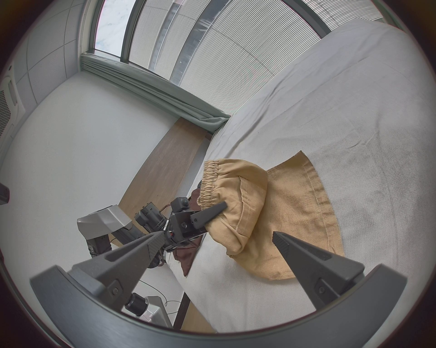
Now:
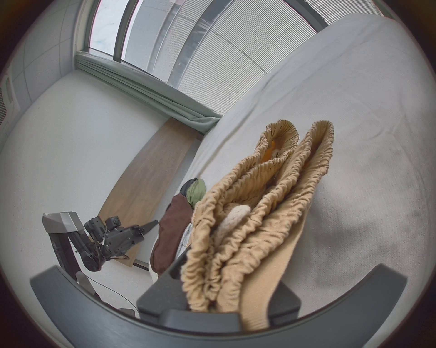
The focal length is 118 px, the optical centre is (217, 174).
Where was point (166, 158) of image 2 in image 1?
[179, 156]
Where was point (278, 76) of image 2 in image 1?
[285, 84]
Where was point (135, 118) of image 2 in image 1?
[146, 118]
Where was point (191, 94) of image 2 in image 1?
[200, 95]
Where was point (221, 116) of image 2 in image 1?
[229, 116]
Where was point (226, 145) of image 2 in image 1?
[241, 145]
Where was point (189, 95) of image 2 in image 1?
[198, 96]
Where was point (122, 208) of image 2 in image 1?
[139, 204]
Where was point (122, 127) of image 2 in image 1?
[135, 127]
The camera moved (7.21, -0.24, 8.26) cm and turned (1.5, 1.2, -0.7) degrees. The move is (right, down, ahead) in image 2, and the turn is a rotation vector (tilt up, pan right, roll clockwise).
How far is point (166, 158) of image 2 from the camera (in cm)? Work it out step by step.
Match in image 1: (179, 156)
Lens distortion: small
Without the rotation = (179, 156) rotated by (-1.5, -1.2, 0.7) degrees = (177, 159)
Parallax in x = 177 − 166 = 11 px
Pixels from centre = 177 − 217 = -40 px
Depth = (focal length × move right − pixels from centre × move ahead) / parallax = (118 × 7.21 − (-40) × 8.26) / 11 = (850.78 − (-330.4)) / 11 = 1181.18 / 11 = 107.4 cm
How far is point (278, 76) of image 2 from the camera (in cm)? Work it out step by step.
Match in image 1: (285, 84)
Lens distortion: too large to triangulate
Depth by eye ≈ 44.0 cm
